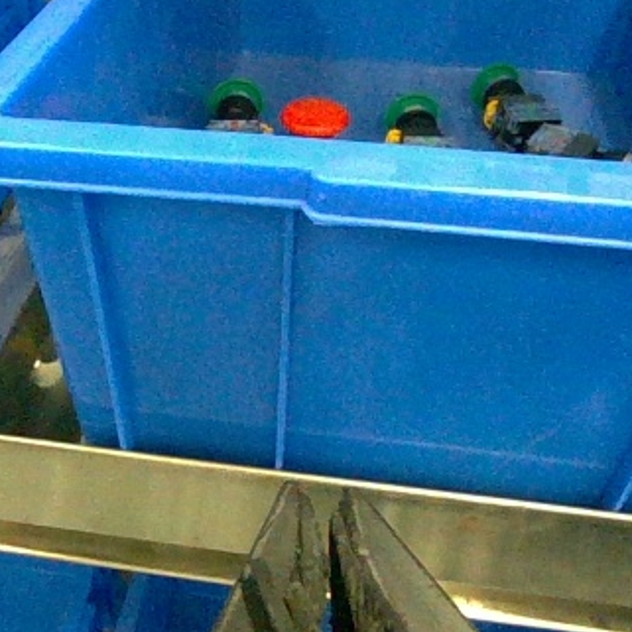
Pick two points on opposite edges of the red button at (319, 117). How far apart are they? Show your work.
Physical span ≈ 4.7 cm
Endpoints: (280, 117), (349, 117)
Apparent span = 349 - 280 = 69 px
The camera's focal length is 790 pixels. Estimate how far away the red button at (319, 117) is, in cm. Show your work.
Depth = focal length * physical span / apparent span = 790 * 4.7 / 69 = 53.8 cm
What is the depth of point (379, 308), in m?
0.26
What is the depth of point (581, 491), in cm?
32.0
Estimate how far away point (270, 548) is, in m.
0.08
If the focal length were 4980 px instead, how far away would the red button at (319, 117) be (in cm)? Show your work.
Depth = focal length * physical span / apparent span = 4980 * 4.7 / 69 = 339.2 cm
